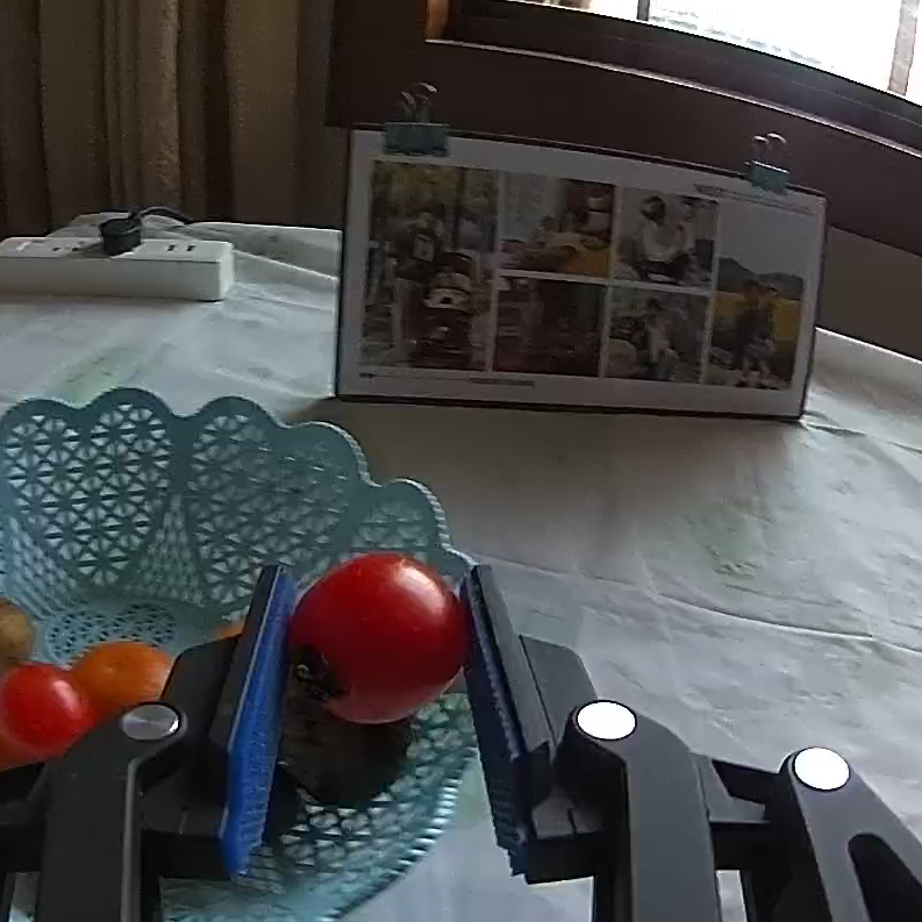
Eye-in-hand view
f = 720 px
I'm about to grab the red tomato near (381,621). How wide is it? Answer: 2.3 centimetres
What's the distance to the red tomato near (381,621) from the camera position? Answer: 10.6 centimetres
